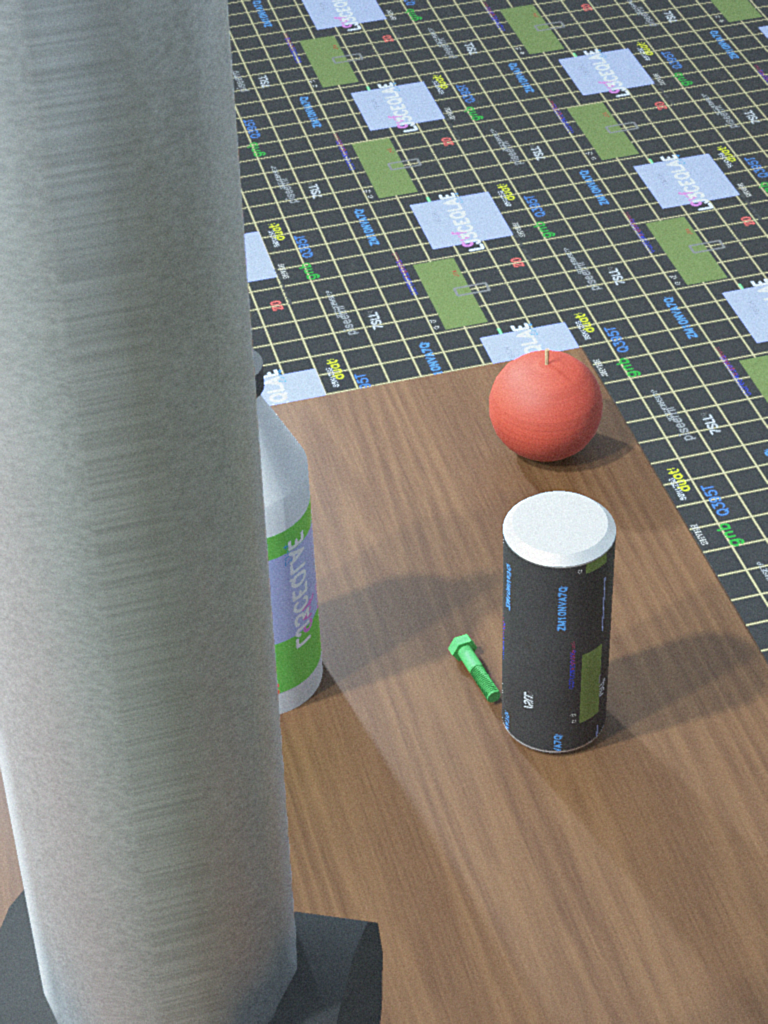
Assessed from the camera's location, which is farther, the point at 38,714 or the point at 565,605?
the point at 565,605

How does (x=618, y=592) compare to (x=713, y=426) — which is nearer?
(x=618, y=592)

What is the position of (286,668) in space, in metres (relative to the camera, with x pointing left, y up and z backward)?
(0.050, -0.080, -1.046)

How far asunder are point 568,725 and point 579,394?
234 mm

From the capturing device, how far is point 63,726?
1.762 ft

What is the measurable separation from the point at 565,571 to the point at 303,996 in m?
0.356

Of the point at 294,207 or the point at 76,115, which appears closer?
the point at 76,115

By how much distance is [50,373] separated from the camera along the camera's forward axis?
18.39 inches

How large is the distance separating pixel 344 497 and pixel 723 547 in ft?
3.669

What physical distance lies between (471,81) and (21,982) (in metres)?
2.528

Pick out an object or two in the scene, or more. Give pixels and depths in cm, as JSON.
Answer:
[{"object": "can", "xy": [556, 620], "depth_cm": 97.3}]

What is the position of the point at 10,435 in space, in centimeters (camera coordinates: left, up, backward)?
(8.7, 1.8, -48.0)

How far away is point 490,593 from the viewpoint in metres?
1.129

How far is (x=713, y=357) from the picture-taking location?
2.503 meters

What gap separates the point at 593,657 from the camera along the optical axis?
99.7cm

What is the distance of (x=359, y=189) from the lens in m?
2.820

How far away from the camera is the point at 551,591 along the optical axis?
3.155ft

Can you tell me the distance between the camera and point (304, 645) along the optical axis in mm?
1047
